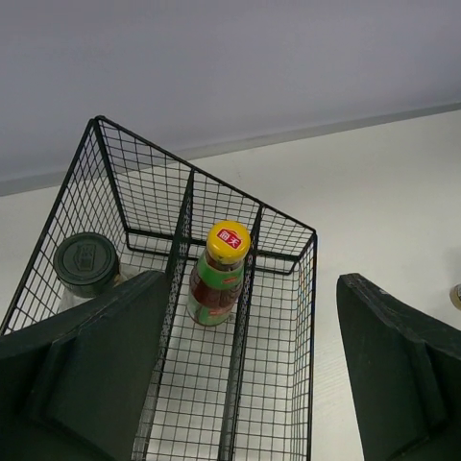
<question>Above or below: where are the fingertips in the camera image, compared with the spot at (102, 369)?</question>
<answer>above</answer>
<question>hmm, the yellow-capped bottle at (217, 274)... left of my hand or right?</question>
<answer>left</answer>
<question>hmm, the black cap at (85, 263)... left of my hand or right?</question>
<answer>left</answer>
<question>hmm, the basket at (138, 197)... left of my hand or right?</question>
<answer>left</answer>
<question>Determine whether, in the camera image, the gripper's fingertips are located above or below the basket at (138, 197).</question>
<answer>below</answer>
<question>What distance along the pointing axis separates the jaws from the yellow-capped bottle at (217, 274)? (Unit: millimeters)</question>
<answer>approximately 92 millimeters</answer>
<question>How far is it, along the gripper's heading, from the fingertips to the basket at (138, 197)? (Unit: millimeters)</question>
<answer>approximately 302 millimeters</answer>
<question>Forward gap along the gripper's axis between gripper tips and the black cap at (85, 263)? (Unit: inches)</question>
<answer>approximately 1.2 inches</answer>
